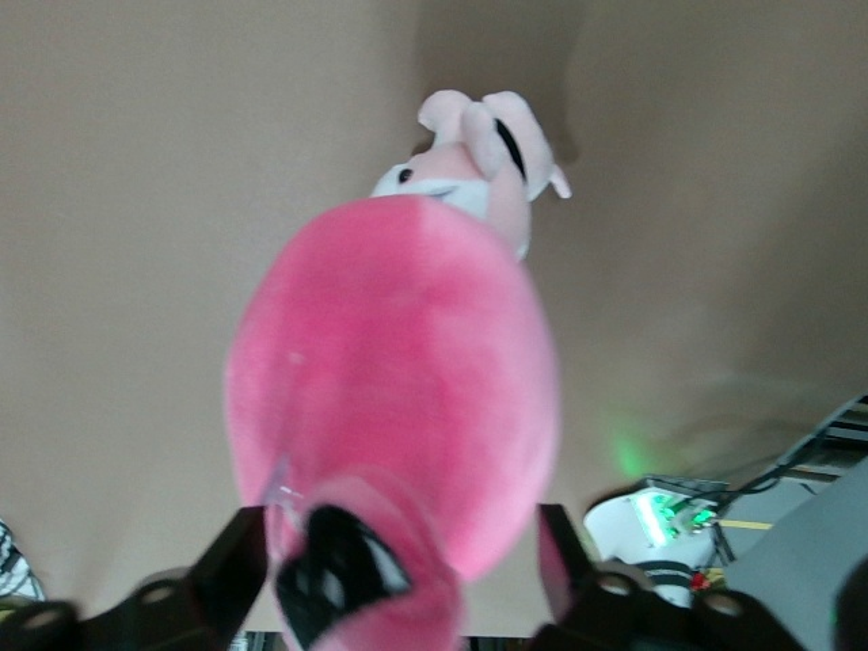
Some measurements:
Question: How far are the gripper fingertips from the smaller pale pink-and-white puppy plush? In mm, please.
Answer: 238

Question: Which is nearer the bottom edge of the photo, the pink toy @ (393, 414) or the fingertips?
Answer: the fingertips

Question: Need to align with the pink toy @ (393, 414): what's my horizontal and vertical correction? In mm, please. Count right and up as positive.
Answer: -2, +36

